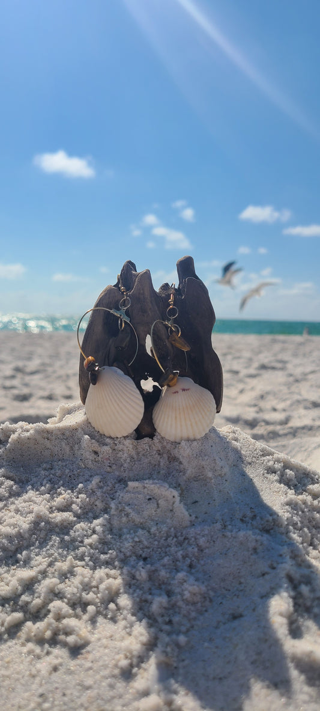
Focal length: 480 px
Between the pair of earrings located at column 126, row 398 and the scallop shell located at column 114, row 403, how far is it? 0.6 cm.
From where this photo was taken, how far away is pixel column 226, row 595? 17.9 cm.
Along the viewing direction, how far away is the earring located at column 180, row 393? 23.6 cm.
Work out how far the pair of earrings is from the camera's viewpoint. 23.0 cm.
